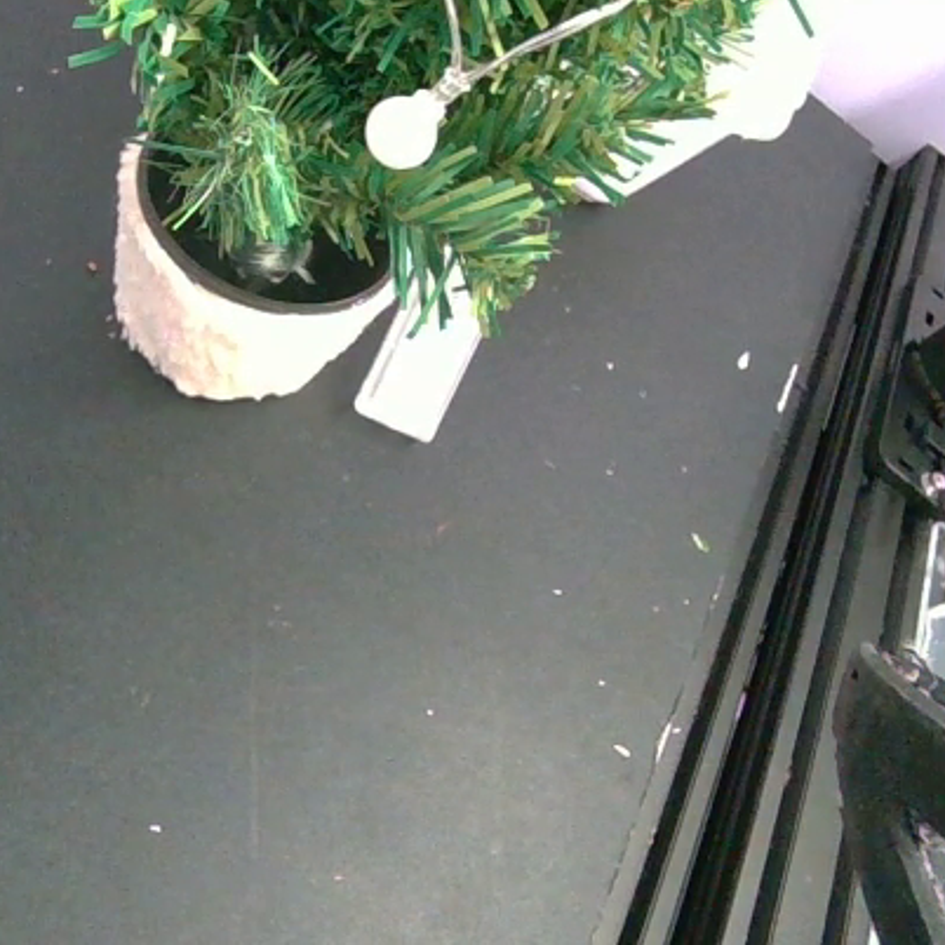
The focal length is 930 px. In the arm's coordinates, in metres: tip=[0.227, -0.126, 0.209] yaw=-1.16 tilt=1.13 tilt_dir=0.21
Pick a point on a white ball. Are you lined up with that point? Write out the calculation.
White ball: at (405, 121)
Where the gripper would land if it went straight down: (114, 929)
Offset right in the image ≈ 0.009 m
Offset up in the image ≈ 0.134 m
Image right, in the arm's axes = (cos(yaw), sin(yaw)) = (cos(-1.16), sin(-1.16)) = (0.399, -0.917)
Image up, in the arm's axes = (-sin(yaw), cos(yaw)) = (0.917, 0.399)
Move = offset right × image right + offset up × image up = 0.009 × (0.399, -0.917) + 0.134 × (0.917, 0.399) = (0.126, 0.045) m
New position = tip + move = (0.227, -0.126) + (0.126, 0.045) = (0.353, -0.081) m
Distance to move = √(0.126² + 0.045²) = 0.134 m
Lined up (within 0.02 m)? 0.134 ≥ 0.02, so no
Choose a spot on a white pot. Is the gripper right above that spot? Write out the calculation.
White pot: at (226, 344)
Where the gripper would land if it went straight down: (114, 929)
Offset right in the image ≈ -0.002 m
Offset up in the image ≈ 0.167 m
Image right, in the arm's axes = (cos(yaw), sin(yaw)) = (cos(-1.16), sin(-1.16)) = (0.399, -0.917)
Image up, in the arm's axes = (-sin(yaw), cos(yaw)) = (0.917, 0.399)
Move = offset right × image right + offset up × image up = -0.002 × (0.399, -0.917) + 0.167 × (0.917, 0.399) = (0.152, 0.068) m
New position = tip + move = (0.227, -0.126) + (0.152, 0.068) = (0.379, -0.058) m
Distance to move = √(0.152² + 0.068²) = 0.167 m
Lined up (within 0.02 m)? 0.167 ≥ 0.02, so no
